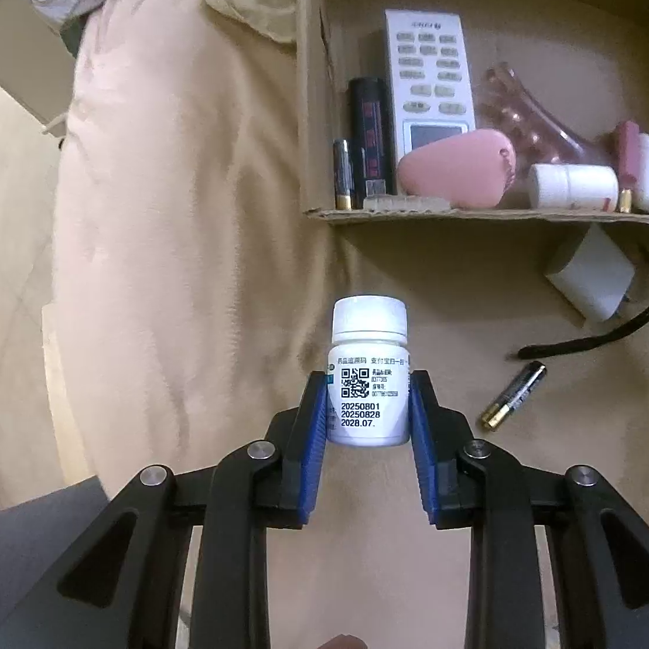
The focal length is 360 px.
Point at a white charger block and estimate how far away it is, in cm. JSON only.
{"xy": [592, 273], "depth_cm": 16.6}
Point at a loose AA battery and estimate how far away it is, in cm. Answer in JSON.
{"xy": [512, 396], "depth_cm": 16.5}
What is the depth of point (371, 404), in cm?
10.2
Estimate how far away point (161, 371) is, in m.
0.165
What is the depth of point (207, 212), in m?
0.182
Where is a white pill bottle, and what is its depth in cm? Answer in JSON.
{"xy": [368, 373], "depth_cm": 10.5}
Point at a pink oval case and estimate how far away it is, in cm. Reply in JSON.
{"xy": [457, 168], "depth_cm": 15.2}
